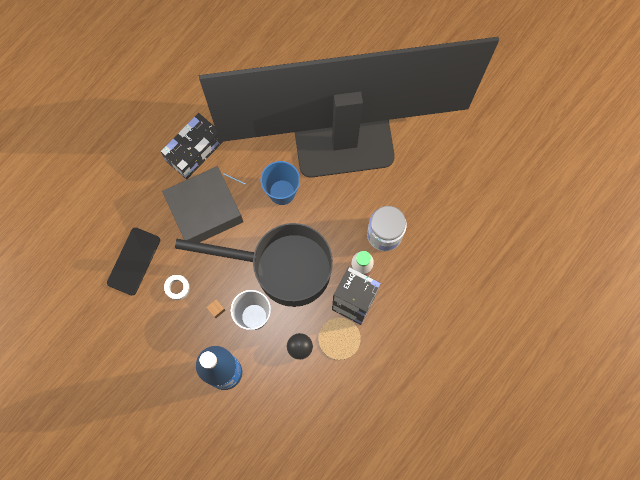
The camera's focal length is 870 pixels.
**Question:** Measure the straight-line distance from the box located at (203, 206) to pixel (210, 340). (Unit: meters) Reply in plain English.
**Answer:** Approximately 0.29 meters.

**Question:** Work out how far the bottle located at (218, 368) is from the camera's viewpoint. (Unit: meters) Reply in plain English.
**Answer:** 1.67 meters.

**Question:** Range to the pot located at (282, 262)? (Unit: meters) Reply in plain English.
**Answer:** 1.95 meters.

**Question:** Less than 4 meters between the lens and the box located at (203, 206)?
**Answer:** yes

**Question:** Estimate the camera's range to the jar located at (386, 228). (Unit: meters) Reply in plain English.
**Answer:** Around 1.86 meters.

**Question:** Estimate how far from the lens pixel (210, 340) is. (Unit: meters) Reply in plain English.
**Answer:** 1.92 meters from the camera.

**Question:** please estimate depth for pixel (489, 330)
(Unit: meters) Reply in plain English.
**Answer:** About 1.92 meters.

